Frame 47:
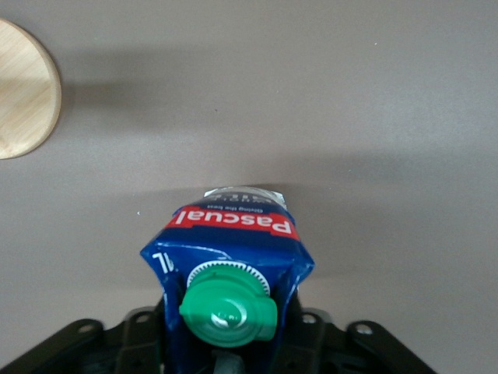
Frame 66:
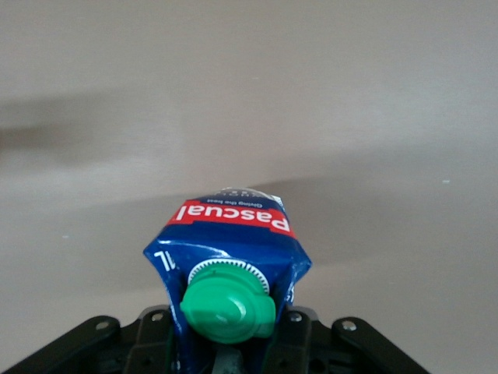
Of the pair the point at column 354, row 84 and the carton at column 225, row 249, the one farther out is the point at column 354, row 84.
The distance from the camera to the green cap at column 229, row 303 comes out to 10.6 cm.
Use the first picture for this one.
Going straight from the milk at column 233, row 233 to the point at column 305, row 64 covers 21.9 cm.
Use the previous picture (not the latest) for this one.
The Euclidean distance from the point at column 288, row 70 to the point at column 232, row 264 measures 22.5 cm.
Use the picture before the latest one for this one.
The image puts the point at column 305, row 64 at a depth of 28.0 cm.
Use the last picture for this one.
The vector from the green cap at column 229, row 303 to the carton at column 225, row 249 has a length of 1.9 cm.
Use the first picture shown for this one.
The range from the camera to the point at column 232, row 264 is 10.8 cm.
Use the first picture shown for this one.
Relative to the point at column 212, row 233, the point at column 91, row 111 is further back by 16.5 cm.
